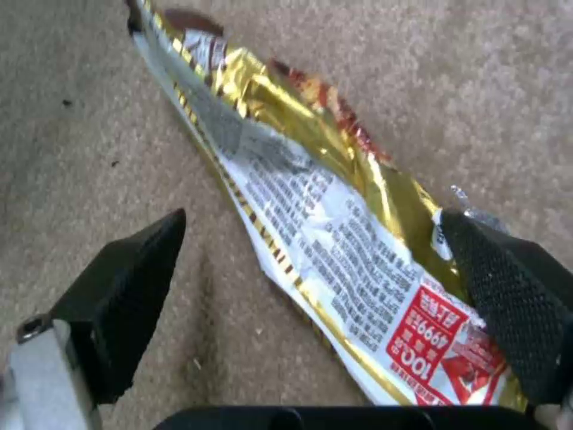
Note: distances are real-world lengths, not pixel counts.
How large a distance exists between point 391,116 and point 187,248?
11.8cm

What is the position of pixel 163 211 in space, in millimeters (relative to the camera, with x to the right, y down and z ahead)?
(-66, -1, 155)

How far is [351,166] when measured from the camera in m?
0.119

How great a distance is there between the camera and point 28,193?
0.172 meters

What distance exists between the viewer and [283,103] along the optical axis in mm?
124

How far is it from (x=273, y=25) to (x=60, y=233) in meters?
0.155

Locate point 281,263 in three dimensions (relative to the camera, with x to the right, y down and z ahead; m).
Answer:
(-0.002, 0.016, 0.124)

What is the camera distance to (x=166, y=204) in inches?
6.12

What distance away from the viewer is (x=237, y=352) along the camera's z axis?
5.12 inches

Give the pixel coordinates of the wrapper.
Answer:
(333, 239)

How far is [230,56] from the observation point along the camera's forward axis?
0.417 ft

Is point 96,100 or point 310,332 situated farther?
point 96,100

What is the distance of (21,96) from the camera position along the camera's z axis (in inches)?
7.73

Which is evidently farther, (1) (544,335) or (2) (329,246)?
(2) (329,246)

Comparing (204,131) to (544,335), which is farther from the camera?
(204,131)

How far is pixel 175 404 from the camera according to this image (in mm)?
126

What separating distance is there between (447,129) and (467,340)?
0.084 metres

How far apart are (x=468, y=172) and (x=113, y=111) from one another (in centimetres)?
20.4
